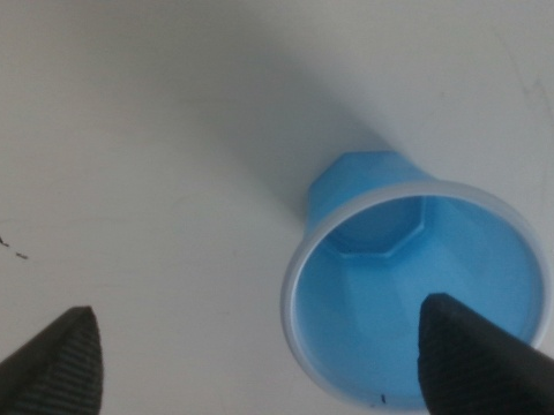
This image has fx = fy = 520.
[request] How far is the cup at x=374, y=287 to the spot at pixel x=294, y=92? (in millimetres)
[reply] 79
[request] Tell me if the cup at x=374, y=287 is nearer to the camera than 140 mm. Return a boolean.
[reply] False
[request] What depth does the camera see the spot at pixel x=167, y=111 at? (in millimetres)
[reply] 199
[request] What is the distance between the camera and the spot at pixel x=282, y=46? (in millimetres)
[reply] 193
[request] The spot at pixel x=462, y=227 — depth? (in millimetres)
[reply] 197
[request] I need to know which of the spot at pixel x=519, y=385 and the spot at pixel x=233, y=62 is farther from the camera.
[reply] spot at pixel x=233, y=62
[request] For this image, determine the depth of the spot at pixel x=395, y=208. (in millimetres)
[reply] 212
